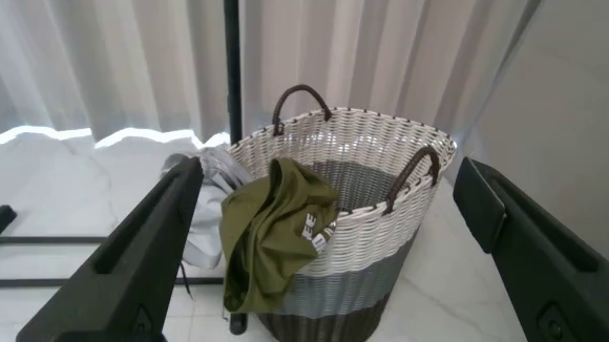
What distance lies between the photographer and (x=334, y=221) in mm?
470

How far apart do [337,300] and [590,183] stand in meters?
0.74

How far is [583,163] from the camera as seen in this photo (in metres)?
0.88

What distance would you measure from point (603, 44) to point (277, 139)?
87.0 centimetres

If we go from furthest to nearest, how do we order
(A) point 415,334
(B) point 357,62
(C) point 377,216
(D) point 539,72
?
(B) point 357,62
(D) point 539,72
(A) point 415,334
(C) point 377,216

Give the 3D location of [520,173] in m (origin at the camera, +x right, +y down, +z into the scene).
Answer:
(0.689, 0.008, 1.075)

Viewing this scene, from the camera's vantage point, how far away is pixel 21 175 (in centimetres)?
115.3

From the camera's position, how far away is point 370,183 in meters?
0.87

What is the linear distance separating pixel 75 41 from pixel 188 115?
46.6 cm

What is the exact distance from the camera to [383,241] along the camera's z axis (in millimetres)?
550

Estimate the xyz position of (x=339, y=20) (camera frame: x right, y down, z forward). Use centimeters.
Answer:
(13.1, -56.2, 127.3)

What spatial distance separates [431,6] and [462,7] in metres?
0.12

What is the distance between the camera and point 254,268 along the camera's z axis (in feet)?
1.43

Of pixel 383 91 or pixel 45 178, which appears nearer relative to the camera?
pixel 45 178

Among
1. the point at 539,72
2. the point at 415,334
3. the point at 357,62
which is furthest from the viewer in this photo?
the point at 357,62

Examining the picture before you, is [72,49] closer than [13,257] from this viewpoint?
No

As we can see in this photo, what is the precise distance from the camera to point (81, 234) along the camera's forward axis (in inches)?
38.83

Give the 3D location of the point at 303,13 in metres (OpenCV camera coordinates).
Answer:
(-0.002, -0.570, 1.231)

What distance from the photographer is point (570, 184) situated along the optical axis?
0.91 metres

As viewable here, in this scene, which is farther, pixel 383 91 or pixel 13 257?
pixel 383 91

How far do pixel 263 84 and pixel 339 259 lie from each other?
3.314ft

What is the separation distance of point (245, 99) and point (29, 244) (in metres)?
0.84

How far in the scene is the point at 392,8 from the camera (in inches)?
49.60
